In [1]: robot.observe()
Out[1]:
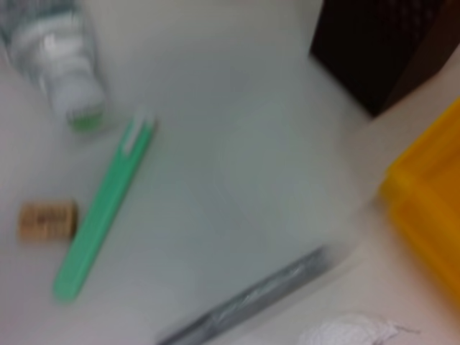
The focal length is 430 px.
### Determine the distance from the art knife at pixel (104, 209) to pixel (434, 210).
193 millimetres

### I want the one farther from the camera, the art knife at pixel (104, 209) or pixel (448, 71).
pixel (448, 71)

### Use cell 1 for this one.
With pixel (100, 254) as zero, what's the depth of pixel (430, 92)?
55 millimetres

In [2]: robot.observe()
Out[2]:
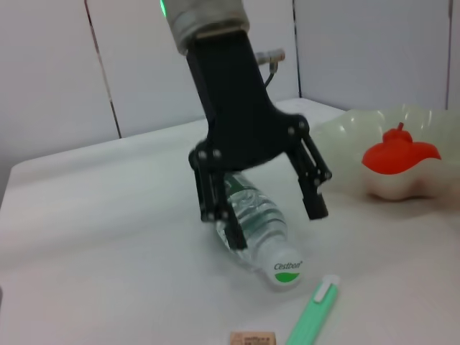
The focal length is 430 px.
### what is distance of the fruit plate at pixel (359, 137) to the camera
574 millimetres

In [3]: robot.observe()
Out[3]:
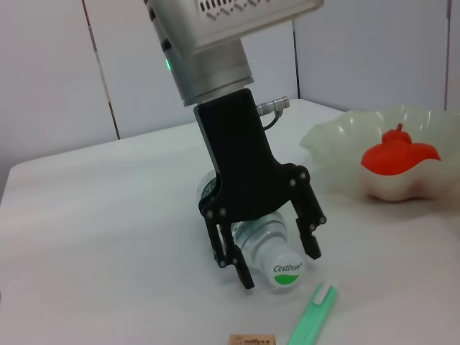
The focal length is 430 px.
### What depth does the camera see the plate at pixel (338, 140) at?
565 millimetres

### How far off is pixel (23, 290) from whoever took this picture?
420 millimetres

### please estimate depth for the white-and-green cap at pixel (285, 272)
345 millimetres

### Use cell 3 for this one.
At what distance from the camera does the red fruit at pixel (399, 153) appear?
451 millimetres

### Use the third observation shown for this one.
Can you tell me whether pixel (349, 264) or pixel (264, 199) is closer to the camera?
pixel (264, 199)

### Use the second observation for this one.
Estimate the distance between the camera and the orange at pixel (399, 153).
452 millimetres

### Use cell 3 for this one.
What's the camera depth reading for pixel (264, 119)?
852 millimetres

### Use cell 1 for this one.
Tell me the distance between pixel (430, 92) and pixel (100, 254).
260 millimetres

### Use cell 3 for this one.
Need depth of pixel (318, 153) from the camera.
521 millimetres

